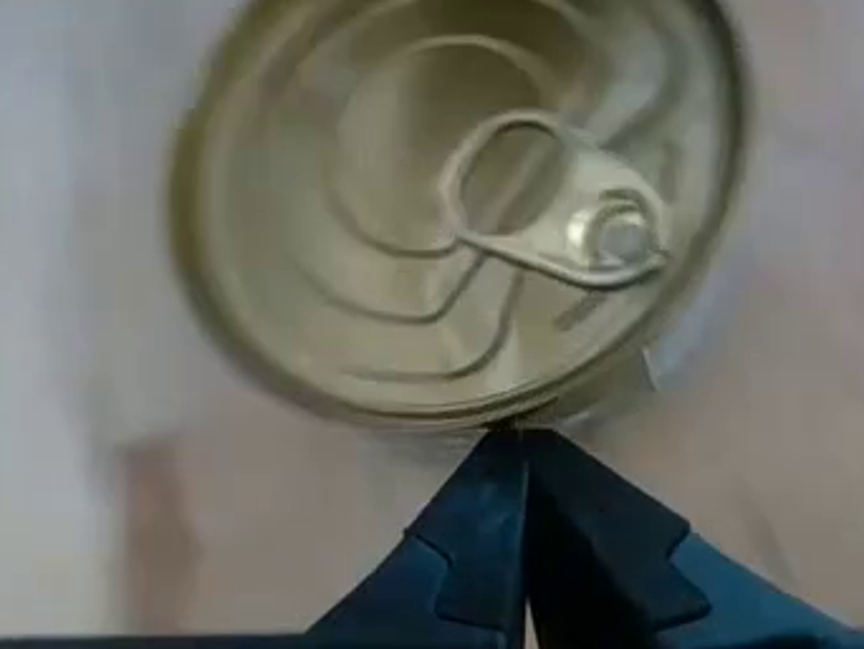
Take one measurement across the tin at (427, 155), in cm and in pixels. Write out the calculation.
Actual size ~ 8.2 cm
Opposite edges: (173, 155), (741, 155)
Size in pixels = 741 - 173 = 568 px
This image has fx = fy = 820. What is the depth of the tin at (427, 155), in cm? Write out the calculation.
Depth = focal length * actual size / size in pixels = 820 * 8.2 / 568 = 11.8 cm
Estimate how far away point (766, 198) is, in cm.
13.2
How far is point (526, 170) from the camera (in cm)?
11.9
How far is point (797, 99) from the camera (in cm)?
13.5
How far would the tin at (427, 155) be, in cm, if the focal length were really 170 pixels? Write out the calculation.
Depth = focal length * actual size / size in pixels = 170 * 8.2 / 568 = 2.5 cm
